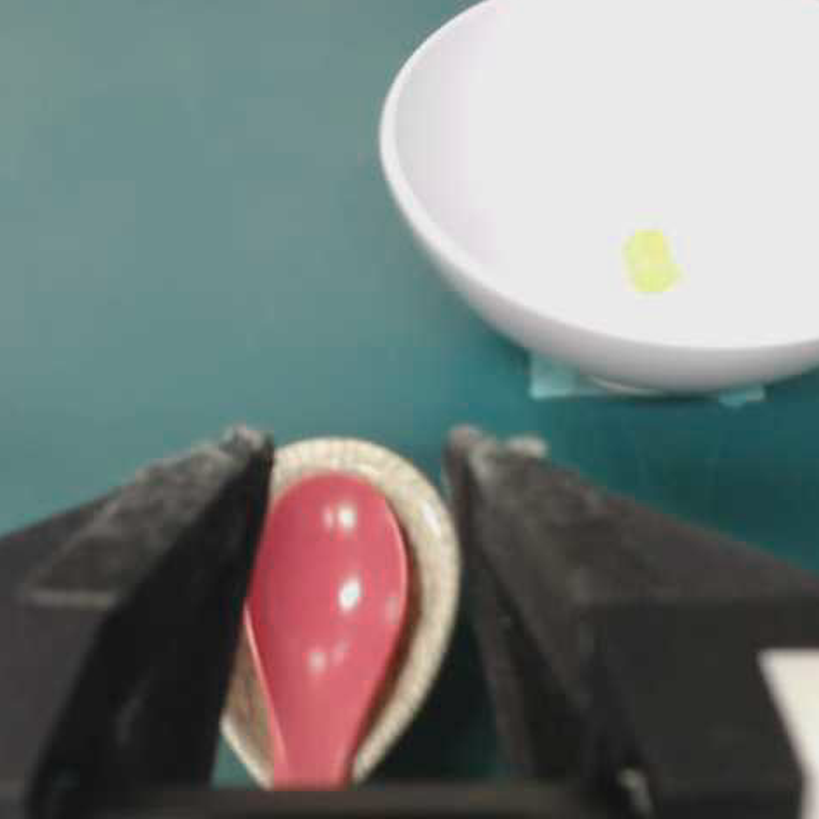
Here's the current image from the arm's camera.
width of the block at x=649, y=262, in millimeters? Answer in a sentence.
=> To grasp the block at x=649, y=262, the gripper must open about 14mm.
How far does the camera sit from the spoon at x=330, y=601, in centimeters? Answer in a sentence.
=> The camera is separated from the spoon at x=330, y=601 by 25.9cm.
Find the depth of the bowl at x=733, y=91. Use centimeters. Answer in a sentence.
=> Measured from the camera, the bowl at x=733, y=91 is 35.5cm away.
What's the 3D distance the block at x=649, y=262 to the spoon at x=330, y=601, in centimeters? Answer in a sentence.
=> The Euclidean distance from the block at x=649, y=262 to the spoon at x=330, y=601 measures 14.1cm.
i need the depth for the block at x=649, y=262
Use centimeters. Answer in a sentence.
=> The camera sees the block at x=649, y=262 at a depth of 32.6cm.
